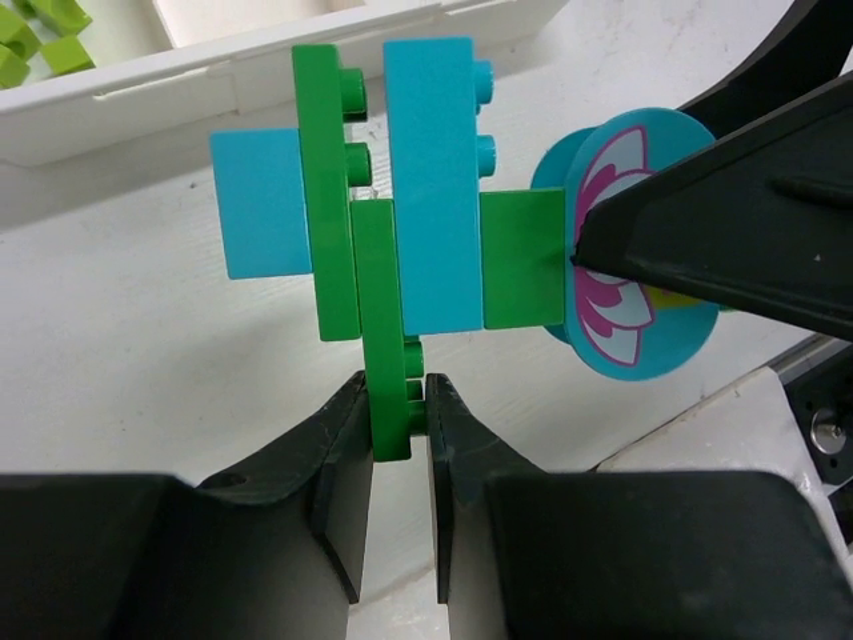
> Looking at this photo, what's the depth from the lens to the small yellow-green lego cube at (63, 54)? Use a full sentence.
The small yellow-green lego cube at (63, 54) appears at a camera distance of 21.7 centimeters.
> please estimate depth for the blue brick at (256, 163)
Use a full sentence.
The camera is separated from the blue brick at (256, 163) by 11.0 centimeters.
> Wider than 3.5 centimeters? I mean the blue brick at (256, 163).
No
